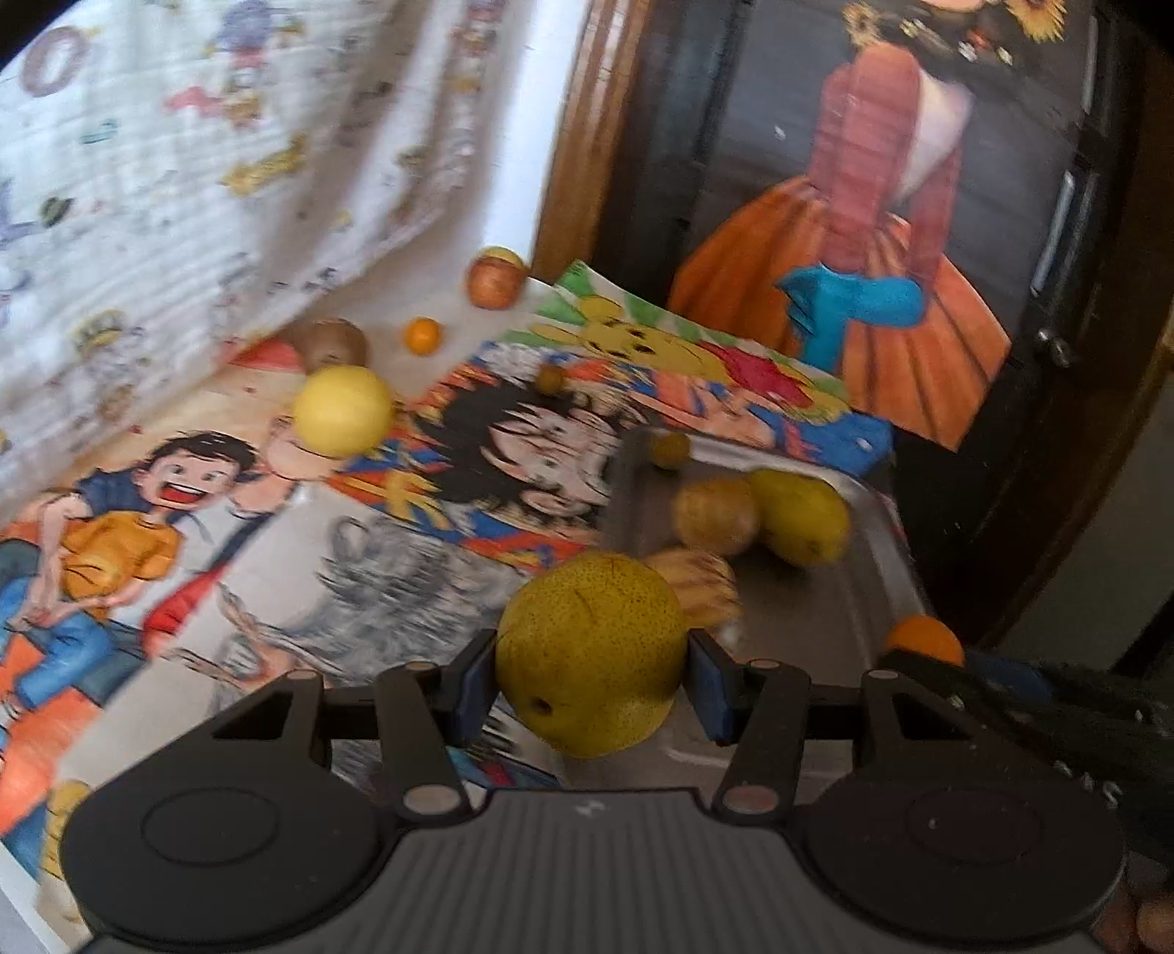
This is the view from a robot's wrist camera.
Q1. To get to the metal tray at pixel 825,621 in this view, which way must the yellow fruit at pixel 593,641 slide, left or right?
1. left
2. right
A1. 2.

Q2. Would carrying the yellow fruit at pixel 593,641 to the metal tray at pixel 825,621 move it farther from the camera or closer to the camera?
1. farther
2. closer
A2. 1.

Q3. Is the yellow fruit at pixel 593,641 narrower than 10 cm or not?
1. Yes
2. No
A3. 1.

